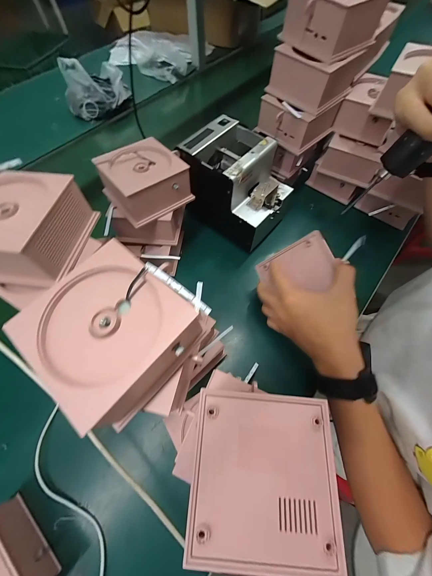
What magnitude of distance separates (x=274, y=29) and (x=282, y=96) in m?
0.93

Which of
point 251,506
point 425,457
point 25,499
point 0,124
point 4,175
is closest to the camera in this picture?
point 251,506

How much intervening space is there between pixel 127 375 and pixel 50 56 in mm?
2403

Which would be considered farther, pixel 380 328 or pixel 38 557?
pixel 380 328

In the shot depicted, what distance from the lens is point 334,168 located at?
459 mm

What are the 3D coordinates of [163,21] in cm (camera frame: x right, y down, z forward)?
(-19.6, -100.3, 86.3)

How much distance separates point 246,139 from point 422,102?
27.0cm

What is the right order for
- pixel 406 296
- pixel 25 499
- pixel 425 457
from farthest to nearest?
pixel 406 296 > pixel 25 499 > pixel 425 457

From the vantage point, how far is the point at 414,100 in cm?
20.9

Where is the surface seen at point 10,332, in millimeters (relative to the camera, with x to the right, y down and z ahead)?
(-150, 32, 167)

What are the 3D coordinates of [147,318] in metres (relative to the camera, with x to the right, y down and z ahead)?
(-0.052, 0.023, 0.175)

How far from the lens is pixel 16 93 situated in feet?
2.21

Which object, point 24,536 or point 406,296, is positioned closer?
point 24,536

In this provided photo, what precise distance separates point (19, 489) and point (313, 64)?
2.350ft

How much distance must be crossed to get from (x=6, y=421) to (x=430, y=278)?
0.68 metres

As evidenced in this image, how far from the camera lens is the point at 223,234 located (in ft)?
1.57

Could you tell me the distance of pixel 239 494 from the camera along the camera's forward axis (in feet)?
0.56

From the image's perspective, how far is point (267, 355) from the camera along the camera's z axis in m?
0.37

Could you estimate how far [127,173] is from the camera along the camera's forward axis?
12.95 inches

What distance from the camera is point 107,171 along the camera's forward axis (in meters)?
0.32

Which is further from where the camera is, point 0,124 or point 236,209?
point 0,124

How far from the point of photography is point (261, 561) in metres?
0.16

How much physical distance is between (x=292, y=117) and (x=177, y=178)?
22.5 centimetres
